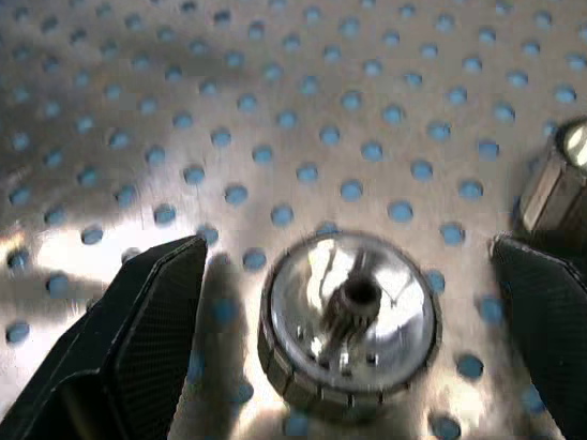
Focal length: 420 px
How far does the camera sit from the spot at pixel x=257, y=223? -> 11.9 centimetres
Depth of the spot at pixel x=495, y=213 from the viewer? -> 11.5 centimetres
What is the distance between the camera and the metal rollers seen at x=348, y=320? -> 8.4 centimetres
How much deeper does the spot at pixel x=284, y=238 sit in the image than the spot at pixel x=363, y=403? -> 3.3 centimetres
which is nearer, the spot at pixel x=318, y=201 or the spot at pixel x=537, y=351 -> the spot at pixel x=537, y=351
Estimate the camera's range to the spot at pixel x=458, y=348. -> 10.0 centimetres
